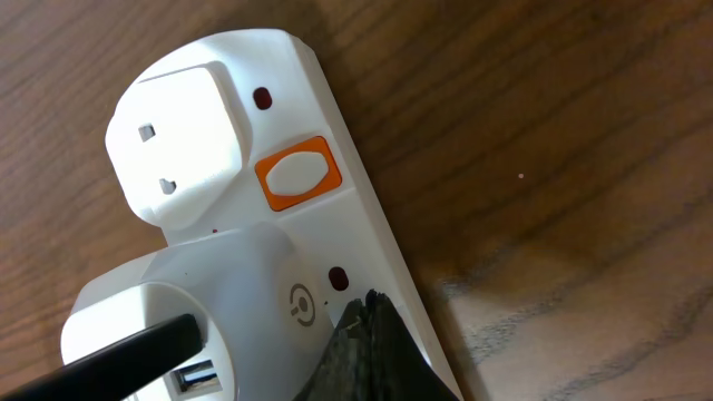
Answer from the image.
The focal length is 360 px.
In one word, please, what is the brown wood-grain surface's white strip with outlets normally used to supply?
Electricity
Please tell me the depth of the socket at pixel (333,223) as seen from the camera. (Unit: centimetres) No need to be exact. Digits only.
10
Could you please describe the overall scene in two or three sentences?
A white power strip lies on a dark brown wood-grain surface, with a white adapter plugged into it. Dark gripper parts reach in from the bottom of the view.
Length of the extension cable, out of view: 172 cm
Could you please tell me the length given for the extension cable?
172 cm
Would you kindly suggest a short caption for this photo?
White power strip on a wooden surface
